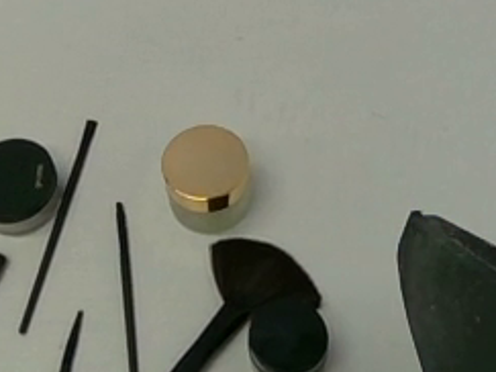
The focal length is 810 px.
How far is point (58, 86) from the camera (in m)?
0.610
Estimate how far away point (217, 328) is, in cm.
48.3
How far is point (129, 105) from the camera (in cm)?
59.3
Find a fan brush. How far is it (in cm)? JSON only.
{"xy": [211, 336], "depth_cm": 48.1}
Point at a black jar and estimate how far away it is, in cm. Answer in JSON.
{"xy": [288, 346], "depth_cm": 44.9}
